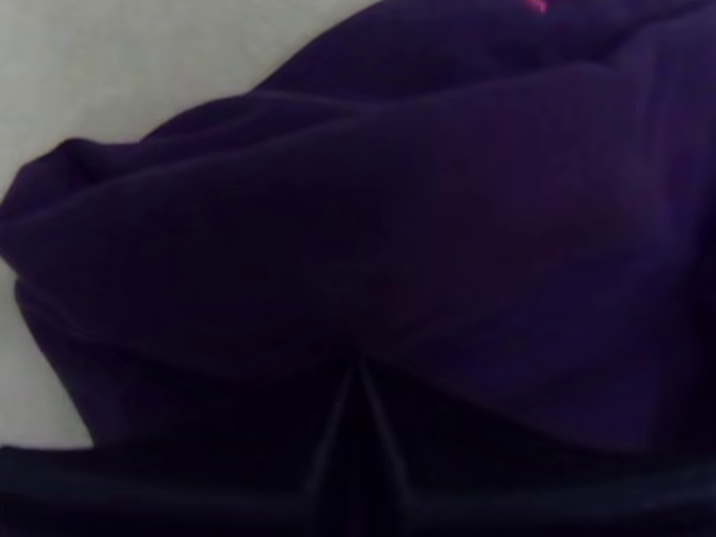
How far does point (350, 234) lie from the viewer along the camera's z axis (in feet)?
0.351

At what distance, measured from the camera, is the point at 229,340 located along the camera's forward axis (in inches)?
4.01

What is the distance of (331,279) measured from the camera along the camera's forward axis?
0.352 feet

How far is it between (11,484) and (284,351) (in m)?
0.070

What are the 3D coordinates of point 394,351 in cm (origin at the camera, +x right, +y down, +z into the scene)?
(0.8, 1.8, 11.6)

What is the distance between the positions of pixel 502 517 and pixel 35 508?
40mm

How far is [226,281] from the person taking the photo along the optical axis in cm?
10.0

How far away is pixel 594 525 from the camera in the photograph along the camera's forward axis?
0.128ft

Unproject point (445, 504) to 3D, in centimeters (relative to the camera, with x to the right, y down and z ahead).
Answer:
(0.7, 1.9, 3.9)

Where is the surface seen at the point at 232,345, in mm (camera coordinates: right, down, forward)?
(-24, 15, 102)

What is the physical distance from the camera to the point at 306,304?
0.349 feet

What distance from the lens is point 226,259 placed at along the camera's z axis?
0.099m

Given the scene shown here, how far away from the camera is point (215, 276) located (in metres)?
0.099

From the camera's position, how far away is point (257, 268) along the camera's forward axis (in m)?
0.102

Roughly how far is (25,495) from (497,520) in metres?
0.040
